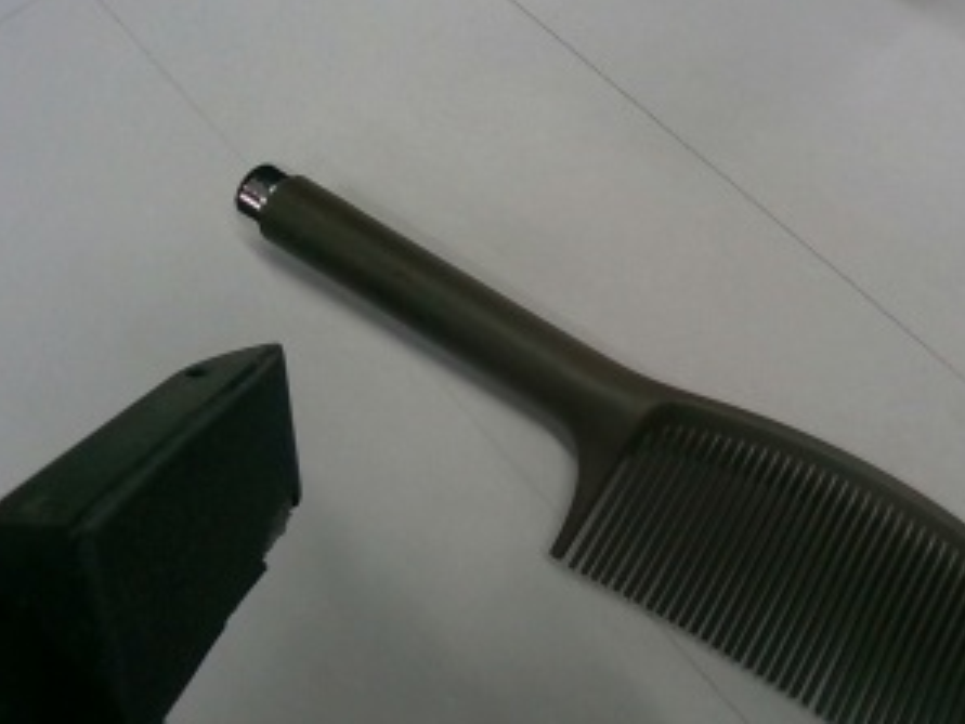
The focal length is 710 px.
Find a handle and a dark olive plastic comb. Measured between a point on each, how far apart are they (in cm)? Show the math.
Handle: at (586, 391), depth ≈ 16.0 cm
Dark olive plastic comb: at (735, 524), depth ≈ 15.5 cm
Gap in the image plane ≈ 4.4 cm
Depth gap = 16.0 - 15.5 = 0.5 cm
Total distance = sqrt(gap in the image plane^2 + depth gap^2) = sqrt(4.4^2 + 0.5^2) = 4.4 cm
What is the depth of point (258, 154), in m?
0.202
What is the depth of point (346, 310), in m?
0.185
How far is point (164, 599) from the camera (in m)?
0.065
